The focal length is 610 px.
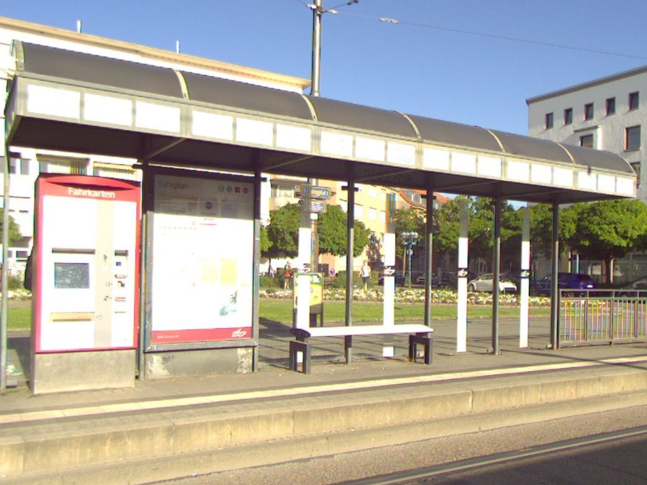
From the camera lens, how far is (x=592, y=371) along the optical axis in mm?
7031

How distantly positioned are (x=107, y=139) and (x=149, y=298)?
5.35 ft

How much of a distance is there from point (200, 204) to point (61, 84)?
2.22 meters

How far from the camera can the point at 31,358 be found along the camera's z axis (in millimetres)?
5419

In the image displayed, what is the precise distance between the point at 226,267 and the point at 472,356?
355 cm

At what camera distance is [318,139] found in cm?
603

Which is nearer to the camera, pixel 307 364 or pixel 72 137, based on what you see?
pixel 72 137

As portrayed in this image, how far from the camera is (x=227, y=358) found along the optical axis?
6.81m

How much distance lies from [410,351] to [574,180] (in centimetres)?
302

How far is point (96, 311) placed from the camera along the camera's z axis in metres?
5.67

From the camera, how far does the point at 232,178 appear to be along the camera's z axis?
6.90m

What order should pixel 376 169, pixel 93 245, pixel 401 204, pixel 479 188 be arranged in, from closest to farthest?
pixel 93 245 < pixel 376 169 < pixel 479 188 < pixel 401 204

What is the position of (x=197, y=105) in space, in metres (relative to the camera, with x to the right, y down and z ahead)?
(-1.10, -1.15, 5.38)

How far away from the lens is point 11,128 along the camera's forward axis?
5822 millimetres

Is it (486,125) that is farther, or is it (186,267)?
(486,125)

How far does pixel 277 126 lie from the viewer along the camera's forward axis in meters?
5.82

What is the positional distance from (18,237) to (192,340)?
1973mm

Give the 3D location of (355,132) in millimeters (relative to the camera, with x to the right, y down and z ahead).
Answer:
(324, -1070, 6242)

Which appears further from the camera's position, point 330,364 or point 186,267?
point 330,364

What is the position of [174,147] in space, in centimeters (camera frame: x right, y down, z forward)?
(-162, -98, 666)

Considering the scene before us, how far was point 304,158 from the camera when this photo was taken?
7.44m

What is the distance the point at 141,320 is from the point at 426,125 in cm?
369

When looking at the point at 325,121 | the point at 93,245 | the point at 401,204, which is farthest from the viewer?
the point at 401,204
